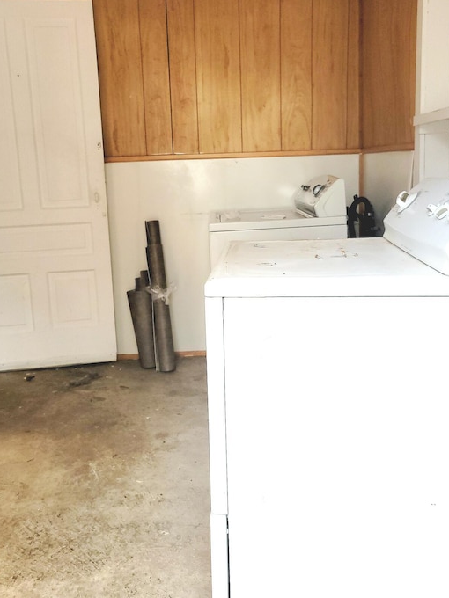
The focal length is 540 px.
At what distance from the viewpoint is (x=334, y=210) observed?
2517mm

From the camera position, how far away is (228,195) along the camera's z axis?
322 cm

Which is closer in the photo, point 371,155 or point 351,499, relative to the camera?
point 351,499

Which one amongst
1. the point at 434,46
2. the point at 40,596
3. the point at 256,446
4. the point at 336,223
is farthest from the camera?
the point at 336,223

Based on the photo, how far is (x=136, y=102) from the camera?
10.2ft

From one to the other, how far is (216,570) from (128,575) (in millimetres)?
498

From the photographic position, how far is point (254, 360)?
1.12m

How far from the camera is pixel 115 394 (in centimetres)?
287

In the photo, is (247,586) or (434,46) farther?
(434,46)

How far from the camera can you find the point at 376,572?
3.98 feet

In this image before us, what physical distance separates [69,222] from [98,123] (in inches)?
23.1

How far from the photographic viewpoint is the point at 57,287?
317 cm

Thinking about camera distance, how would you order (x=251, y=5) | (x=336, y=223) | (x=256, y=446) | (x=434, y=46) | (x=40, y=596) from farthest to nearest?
(x=251, y=5), (x=336, y=223), (x=434, y=46), (x=40, y=596), (x=256, y=446)

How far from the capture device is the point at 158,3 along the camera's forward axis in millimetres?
2976

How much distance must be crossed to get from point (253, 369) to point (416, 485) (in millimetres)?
417

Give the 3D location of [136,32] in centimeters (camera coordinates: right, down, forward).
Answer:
(-50, -152, 301)

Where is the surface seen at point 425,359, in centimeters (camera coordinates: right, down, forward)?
(40, 12, 110)

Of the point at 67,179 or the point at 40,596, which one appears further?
the point at 67,179

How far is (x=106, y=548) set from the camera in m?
1.72

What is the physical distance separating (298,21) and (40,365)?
2508 millimetres

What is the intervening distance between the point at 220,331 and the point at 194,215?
2.23 metres

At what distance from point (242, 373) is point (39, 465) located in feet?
4.66

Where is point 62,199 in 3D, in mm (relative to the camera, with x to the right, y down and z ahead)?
(-933, -574, 3058)
